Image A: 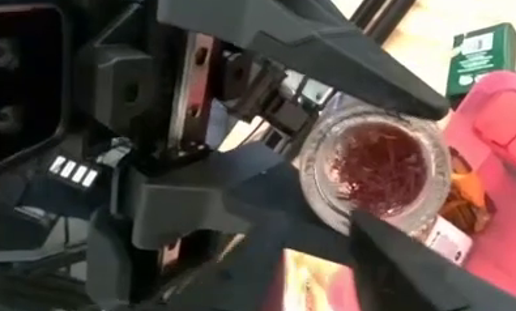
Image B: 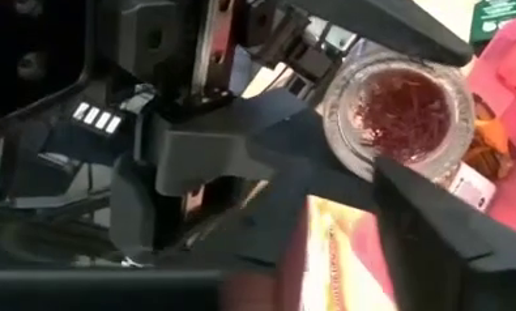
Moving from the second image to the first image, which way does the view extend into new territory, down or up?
up
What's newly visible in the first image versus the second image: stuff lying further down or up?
up
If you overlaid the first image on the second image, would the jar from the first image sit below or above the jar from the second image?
below
